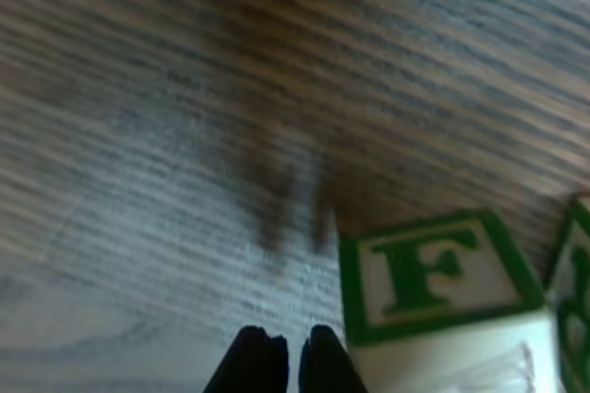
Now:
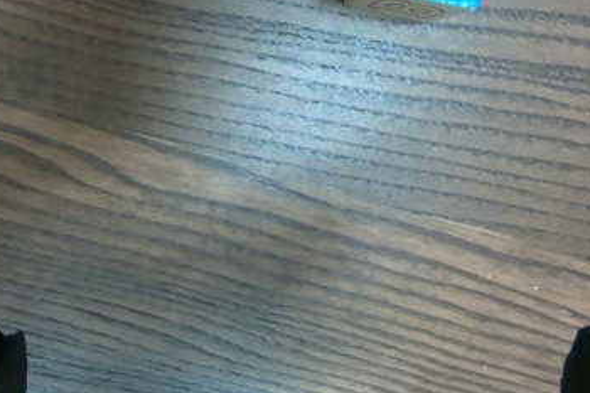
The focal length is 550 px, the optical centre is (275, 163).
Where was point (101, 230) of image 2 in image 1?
out of view
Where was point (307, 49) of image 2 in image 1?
out of view
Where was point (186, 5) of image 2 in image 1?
out of view
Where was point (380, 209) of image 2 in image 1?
out of view
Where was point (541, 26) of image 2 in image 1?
out of view
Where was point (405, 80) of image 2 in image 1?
out of view
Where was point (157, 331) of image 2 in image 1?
out of view
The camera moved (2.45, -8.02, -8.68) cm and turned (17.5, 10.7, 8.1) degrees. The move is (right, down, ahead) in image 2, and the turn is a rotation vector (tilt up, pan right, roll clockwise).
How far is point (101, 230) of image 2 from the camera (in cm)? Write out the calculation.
In image 1: out of view, so can't triangulate
Depth ≈ 16.7 cm
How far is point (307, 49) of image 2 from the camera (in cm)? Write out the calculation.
In image 1: out of view, so can't triangulate
Depth ≈ 17.0 cm
